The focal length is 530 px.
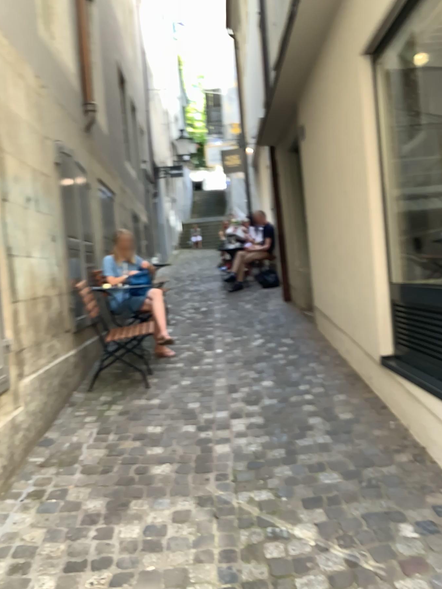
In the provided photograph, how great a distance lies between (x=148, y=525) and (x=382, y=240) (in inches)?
83.7

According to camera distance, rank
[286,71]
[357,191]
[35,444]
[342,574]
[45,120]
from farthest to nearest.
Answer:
[286,71], [45,120], [357,191], [35,444], [342,574]

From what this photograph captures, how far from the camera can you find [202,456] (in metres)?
2.92

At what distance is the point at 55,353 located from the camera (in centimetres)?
381

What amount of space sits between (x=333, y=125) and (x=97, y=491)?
301cm

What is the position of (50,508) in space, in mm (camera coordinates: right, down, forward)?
(-792, 994, 2459)

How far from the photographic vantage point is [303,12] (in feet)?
12.4

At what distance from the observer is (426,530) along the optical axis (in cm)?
208

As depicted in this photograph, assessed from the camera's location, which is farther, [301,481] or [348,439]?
[348,439]

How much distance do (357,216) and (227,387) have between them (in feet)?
5.27

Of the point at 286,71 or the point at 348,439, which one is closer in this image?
the point at 348,439

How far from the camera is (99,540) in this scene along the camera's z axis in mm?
2207

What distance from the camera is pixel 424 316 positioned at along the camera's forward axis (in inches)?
110

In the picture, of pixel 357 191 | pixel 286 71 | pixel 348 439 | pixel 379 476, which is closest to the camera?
pixel 379 476

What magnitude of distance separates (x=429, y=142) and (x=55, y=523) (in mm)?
3009

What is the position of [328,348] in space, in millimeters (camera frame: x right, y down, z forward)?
(980, 495, 4832)

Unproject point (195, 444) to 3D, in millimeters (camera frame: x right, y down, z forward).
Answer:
(-149, 876, 3090)

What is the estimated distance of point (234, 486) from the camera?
8.46ft

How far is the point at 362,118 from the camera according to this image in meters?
3.33

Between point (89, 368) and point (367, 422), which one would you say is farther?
point (89, 368)

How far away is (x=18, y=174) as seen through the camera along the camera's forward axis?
327 cm

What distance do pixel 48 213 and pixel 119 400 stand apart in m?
1.49

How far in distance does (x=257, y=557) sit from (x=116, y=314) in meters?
3.18
